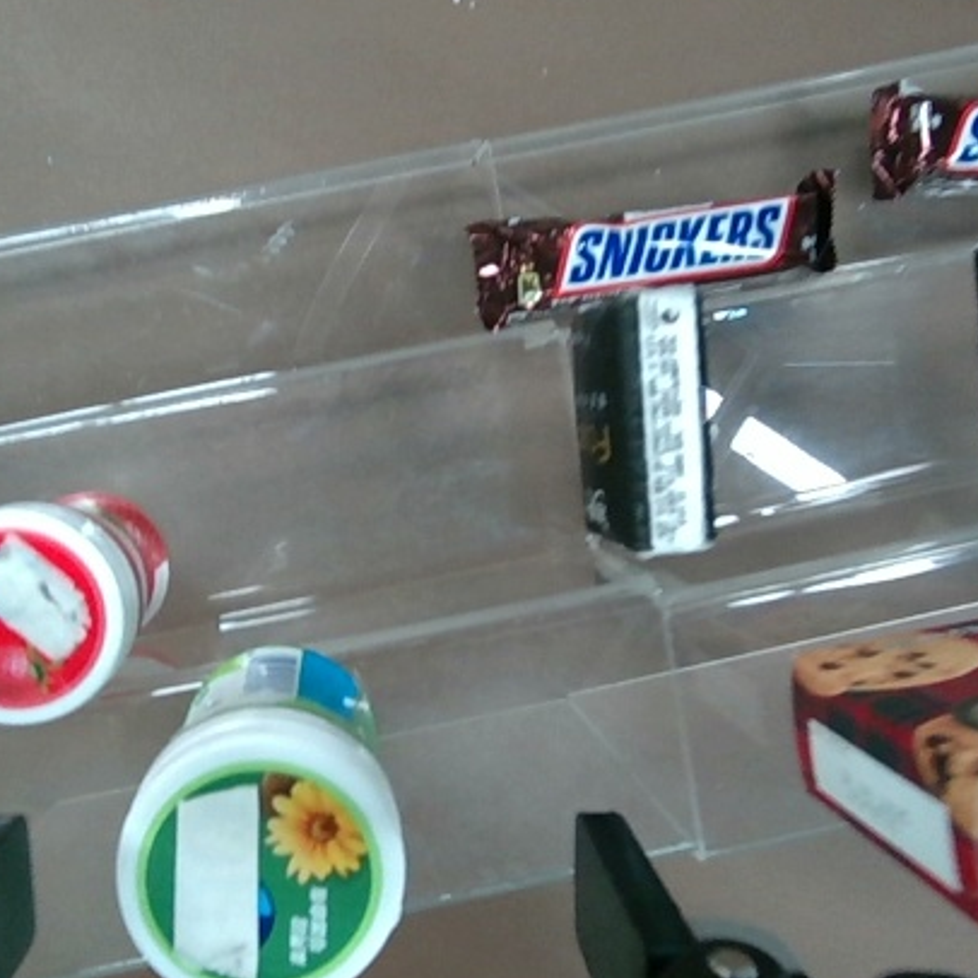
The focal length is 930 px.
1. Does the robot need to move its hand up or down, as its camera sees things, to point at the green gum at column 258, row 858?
Down.
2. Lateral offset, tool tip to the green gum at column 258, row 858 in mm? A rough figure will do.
10 mm to the left.
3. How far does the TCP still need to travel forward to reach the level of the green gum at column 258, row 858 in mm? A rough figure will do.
15 mm.
